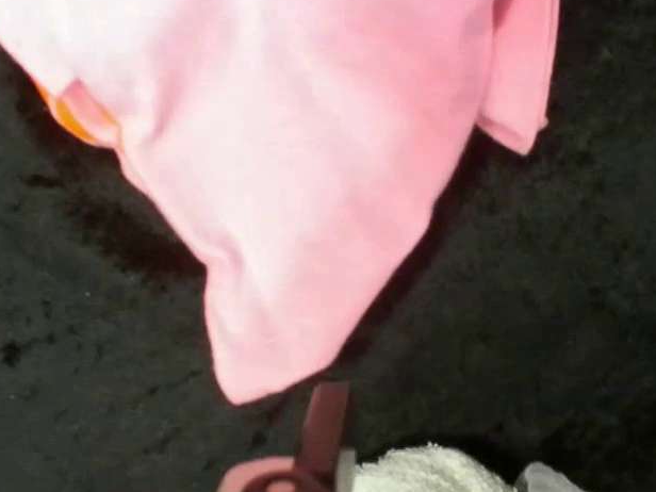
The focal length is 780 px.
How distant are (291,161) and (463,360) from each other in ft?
0.289

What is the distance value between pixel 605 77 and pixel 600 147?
19 millimetres

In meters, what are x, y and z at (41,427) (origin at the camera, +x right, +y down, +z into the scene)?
(-0.090, 0.058, 0.257)

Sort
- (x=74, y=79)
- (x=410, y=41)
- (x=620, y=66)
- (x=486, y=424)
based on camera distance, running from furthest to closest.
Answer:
1. (x=486, y=424)
2. (x=620, y=66)
3. (x=74, y=79)
4. (x=410, y=41)

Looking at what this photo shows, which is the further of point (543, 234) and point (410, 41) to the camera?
point (543, 234)

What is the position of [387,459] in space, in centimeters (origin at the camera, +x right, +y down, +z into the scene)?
(1.8, 6.4, 22.9)

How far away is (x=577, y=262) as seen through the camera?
22.4 cm

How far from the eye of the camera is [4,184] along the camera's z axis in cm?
24.5

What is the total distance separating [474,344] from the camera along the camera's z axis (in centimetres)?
23.3

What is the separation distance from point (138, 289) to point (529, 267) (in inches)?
4.64

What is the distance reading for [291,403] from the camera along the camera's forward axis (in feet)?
0.801

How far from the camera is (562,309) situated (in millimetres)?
227

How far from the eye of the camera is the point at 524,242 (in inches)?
8.87

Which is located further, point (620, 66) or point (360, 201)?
point (620, 66)

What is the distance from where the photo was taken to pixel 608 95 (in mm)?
215

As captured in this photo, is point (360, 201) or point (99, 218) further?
point (99, 218)

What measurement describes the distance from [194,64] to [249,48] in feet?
0.043

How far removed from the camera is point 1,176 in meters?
0.244

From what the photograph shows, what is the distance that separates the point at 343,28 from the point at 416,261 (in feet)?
0.267

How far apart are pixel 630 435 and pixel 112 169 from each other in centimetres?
17.6

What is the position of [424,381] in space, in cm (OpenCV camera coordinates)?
(3.0, 4.2, 23.7)

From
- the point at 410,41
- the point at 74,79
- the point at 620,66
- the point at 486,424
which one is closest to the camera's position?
the point at 410,41

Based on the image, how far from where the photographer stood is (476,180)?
0.225 metres
